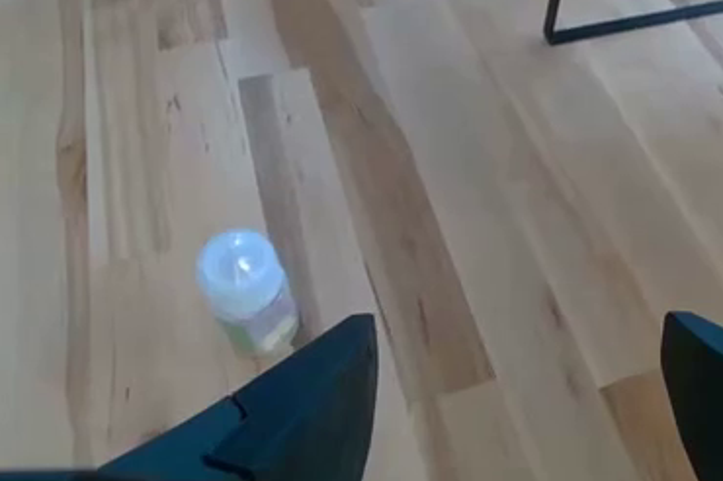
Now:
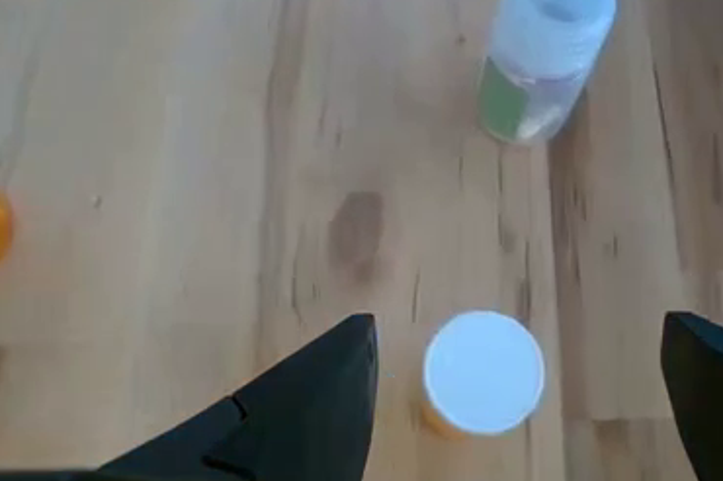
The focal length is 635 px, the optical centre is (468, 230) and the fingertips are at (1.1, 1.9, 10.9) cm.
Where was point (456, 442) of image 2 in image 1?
out of view
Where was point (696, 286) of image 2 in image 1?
[421, 415]
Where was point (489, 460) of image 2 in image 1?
out of view
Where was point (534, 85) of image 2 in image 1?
[250, 318]
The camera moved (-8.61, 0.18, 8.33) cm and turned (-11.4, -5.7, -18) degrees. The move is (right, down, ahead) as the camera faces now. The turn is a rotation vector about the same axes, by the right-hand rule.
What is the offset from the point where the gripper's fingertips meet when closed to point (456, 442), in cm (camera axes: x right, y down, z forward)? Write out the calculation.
Match in image 1: out of view, so can't triangulate
Depth by eye ≈ 18.0 cm
Right of the camera = (x - centre x) · depth / focal length = (456 - 468) · 18.0 / 635 = -0.3 cm
Down from the camera = (y - centre y) · depth / focal length = (442 - 230) · 18.0 / 635 = 6.0 cm
From the fingertips = (right, down, depth) - fingertips = (-0.3, 6.0, 18.0) - (1.1, 1.9, 10.9) = (-1.4, 4.1, 7.1) cm
Would the fingertips close on that exact spot? no
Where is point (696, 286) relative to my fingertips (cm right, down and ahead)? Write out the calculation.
Match in image 1: (421, 415)
Lens distortion: small
With the camera's turn undone = (421, 415) rotated by (11.4, 5.7, 18) degrees = (451, 272)
Parallax in x = 451 - 696 = -245 px
Pixels from centre = 451 - 468 = -17 px
Depth = (focal length · move right - pixels from centre · move ahead) / parallax = (635 · (-8.61) - (-17) · 8.33) / (-245) = (-5467.35 - (-141.61)) / (-245) = -5325.74 / (-245) = 21.7 cm
Right of the camera = (x - centre x) · depth / focal length = (696 - 468) · 21.7 / 635 = 7.8 cm
Down from the camera = (y - centre y) · depth / focal length = (286 - 230) · 21.7 / 635 = 1.9 cm
From the fingertips = (right, down, depth) - fingertips = (7.8, 1.9, 21.7) - (1.1, 1.9, 10.9) = (6.7, 0.0, 10.8) cm
Would the fingertips close on that exact spot? no
